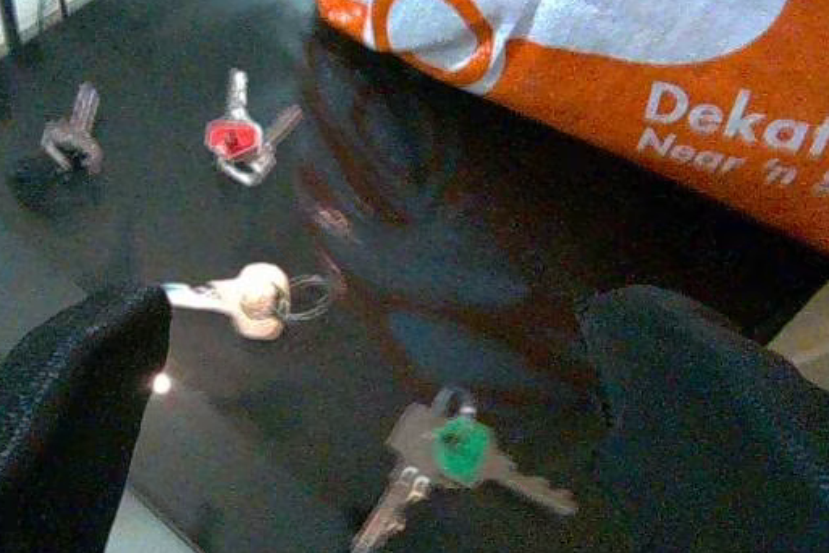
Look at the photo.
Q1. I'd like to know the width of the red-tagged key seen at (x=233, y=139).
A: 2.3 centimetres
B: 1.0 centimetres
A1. A

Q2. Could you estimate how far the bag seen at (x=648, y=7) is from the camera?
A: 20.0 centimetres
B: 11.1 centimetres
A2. A

